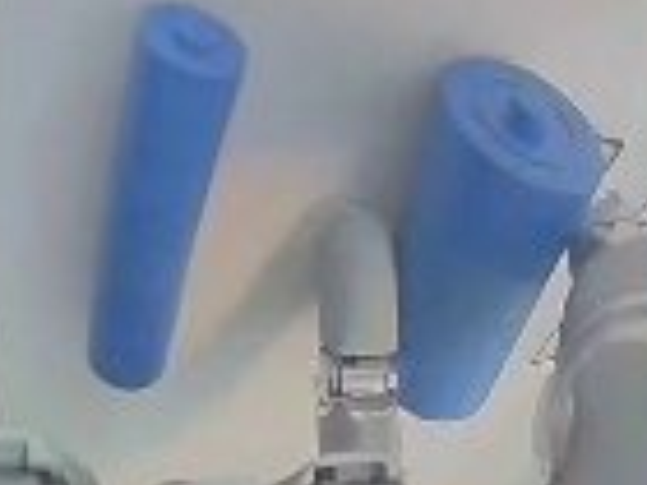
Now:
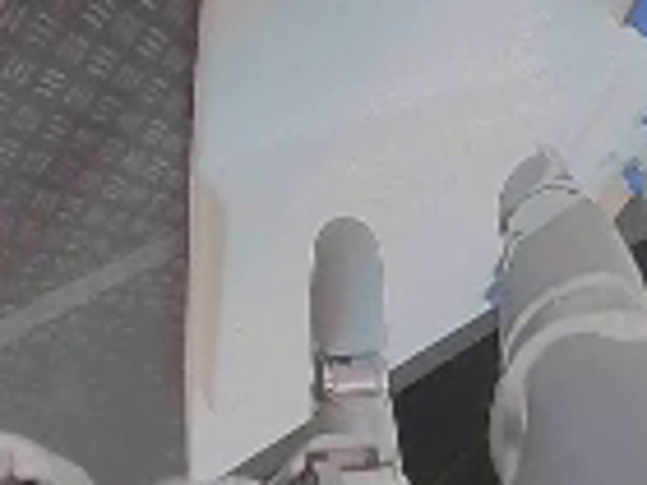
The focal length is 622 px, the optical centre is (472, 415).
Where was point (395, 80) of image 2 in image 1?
[247, 437]
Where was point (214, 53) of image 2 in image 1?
[0, 428]
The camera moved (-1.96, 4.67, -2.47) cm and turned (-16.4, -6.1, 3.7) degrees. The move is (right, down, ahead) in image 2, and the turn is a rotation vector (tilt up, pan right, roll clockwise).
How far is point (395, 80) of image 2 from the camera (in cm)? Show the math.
Match in image 1: (247, 437)
Lens distortion: too large to triangulate
Depth by eye ~ 18.5 cm
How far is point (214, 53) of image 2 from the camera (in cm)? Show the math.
Match in image 1: (0, 428)
Lens distortion: too large to triangulate
Depth by eye ~ 13.1 cm
